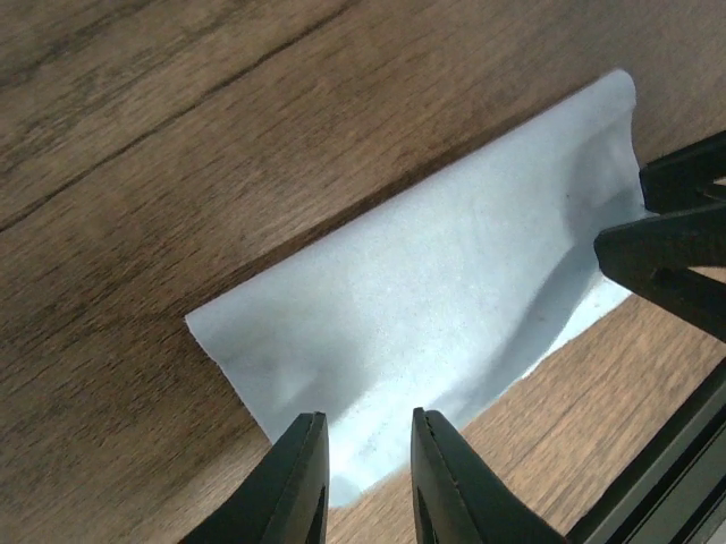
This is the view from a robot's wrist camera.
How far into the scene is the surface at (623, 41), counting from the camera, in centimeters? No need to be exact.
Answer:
13
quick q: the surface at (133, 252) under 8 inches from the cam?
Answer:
Yes
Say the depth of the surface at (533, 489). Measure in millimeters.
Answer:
146
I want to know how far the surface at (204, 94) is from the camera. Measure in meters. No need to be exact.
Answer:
0.09
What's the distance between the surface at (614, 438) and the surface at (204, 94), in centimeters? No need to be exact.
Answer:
17
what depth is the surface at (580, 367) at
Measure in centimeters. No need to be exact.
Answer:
15
